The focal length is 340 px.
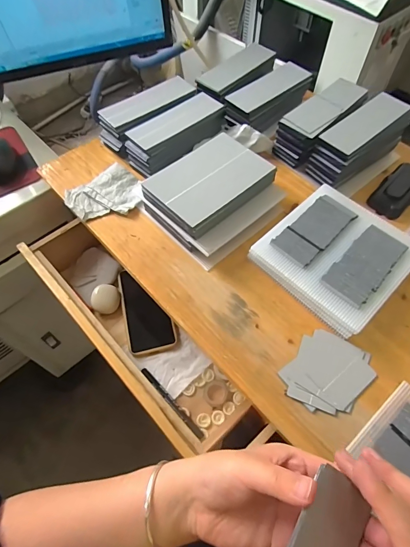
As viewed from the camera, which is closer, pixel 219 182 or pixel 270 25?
pixel 219 182

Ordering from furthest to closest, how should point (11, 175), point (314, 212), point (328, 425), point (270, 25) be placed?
point (270, 25) > point (11, 175) > point (314, 212) > point (328, 425)

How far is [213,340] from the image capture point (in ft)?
1.311

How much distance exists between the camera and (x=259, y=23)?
149.2cm

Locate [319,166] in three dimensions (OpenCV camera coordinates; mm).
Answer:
(171, -160, 517)

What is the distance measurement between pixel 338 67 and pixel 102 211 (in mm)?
1044

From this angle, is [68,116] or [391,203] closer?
[391,203]

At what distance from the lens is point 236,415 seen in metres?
0.435

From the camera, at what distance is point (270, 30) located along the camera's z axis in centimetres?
155.4

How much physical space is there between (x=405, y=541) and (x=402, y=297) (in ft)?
1.018

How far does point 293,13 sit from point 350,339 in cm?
163.4

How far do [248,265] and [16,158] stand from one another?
47.7cm

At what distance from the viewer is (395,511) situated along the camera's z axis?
18.1 centimetres

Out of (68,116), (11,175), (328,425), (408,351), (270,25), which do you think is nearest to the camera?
(328,425)

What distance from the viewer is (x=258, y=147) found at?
0.558 metres

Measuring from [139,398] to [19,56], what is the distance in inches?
29.16

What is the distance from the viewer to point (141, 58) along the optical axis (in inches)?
64.57

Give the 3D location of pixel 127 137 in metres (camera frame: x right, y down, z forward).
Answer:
(-0.115, -0.202, 0.513)

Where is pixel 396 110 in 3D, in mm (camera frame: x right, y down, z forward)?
(284, -241, 513)

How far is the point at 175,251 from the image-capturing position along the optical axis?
46.5 cm

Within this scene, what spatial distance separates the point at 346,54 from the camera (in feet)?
3.607

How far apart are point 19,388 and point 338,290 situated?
1.093 meters

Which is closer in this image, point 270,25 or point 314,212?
point 314,212
